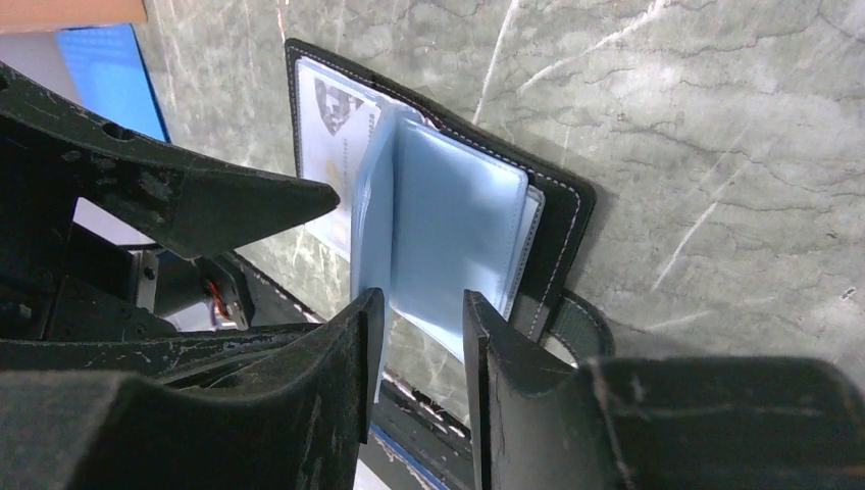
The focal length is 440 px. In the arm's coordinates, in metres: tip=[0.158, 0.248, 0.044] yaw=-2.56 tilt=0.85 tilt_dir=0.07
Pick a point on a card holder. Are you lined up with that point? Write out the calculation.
Card holder: pixel (469, 213)
Where the gripper would land if lowered straight down: (478, 267)
Error right in the picture: about -0.005 m
Error up in the picture: about 0.020 m
Picture right, in the arm's axes = (cos(yaw), sin(yaw)) = (cos(-2.56), sin(-2.56)) = (-0.836, -0.549)
Picture up, in the arm's axes = (-sin(yaw), cos(yaw)) = (0.549, -0.836)
Move = error right * picture right + error up * picture up = -0.005 * (-0.836, -0.549) + 0.020 * (0.549, -0.836) = (0.015, -0.014) m
Target = tip + move = (0.158, 0.248) + (0.015, -0.014) = (0.173, 0.234) m
Distance to move = sqrt(0.015^2 + (-0.014)^2) = 0.021 m
Lined up (within 0.02 m)? 0.021 >= 0.02, so no
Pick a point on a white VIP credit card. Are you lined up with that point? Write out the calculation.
White VIP credit card: pixel (341, 111)
Where the gripper would land if lowered straight down: (478, 267)
Error right in the picture: about -0.075 m
Error up in the picture: about 0.047 m
Picture right, in the arm's axes = (cos(yaw), sin(yaw)) = (cos(-2.56), sin(-2.56)) = (-0.836, -0.549)
Picture up, in the arm's axes = (-sin(yaw), cos(yaw)) = (0.549, -0.836)
Move = error right * picture right + error up * picture up = -0.075 * (-0.836, -0.549) + 0.047 * (0.549, -0.836) = (0.089, 0.002) m
Target = tip + move = (0.158, 0.248) + (0.089, 0.002) = (0.247, 0.250) m
Distance to move = sqrt(0.089^2 + 0.002^2) = 0.089 m
Lined up (within 0.02 m)? 0.089 >= 0.02, so no
